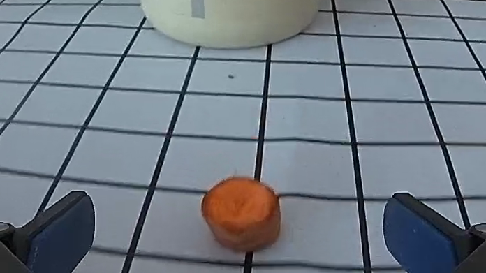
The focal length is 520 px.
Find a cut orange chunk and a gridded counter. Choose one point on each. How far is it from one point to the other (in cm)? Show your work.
Cut orange chunk: pixel (241, 214), depth ≈ 19.0 cm
Gridded counter: pixel (450, 95), depth ≈ 29.4 cm
Difference in the image plane ≈ 13.1 cm
Depth difference = 29.4 − 19.0 = 10.4 cm
Straight-line distance = √(difference in the image plane² + depth difference²) = √(13.1² + 10.4²) = 16.7 cm
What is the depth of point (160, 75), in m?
0.32
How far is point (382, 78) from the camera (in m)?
0.31
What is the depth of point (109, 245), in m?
0.20
